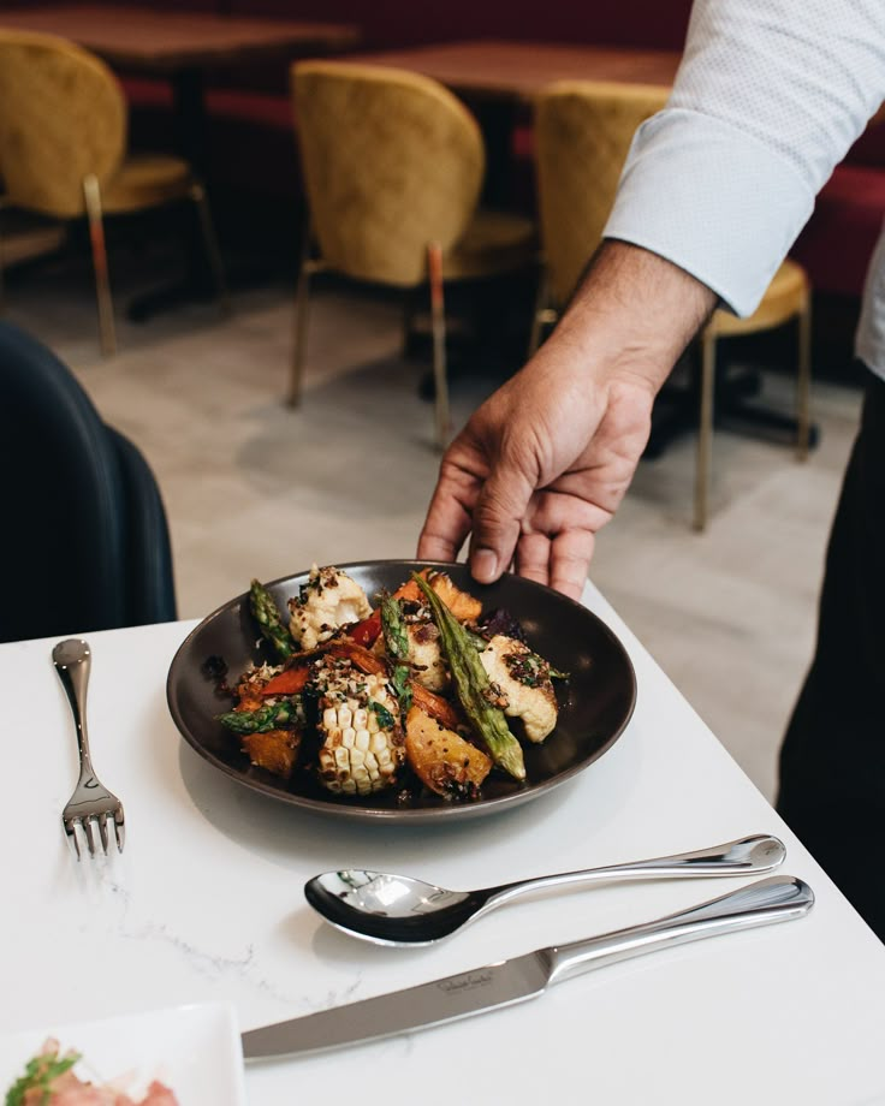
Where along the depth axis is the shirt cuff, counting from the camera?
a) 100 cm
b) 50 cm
a
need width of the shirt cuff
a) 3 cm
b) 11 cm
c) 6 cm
b
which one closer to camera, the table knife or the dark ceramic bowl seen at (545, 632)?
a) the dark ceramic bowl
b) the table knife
b
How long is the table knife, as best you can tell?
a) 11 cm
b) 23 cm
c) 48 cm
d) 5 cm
b
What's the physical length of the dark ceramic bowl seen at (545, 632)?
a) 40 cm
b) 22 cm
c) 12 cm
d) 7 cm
b
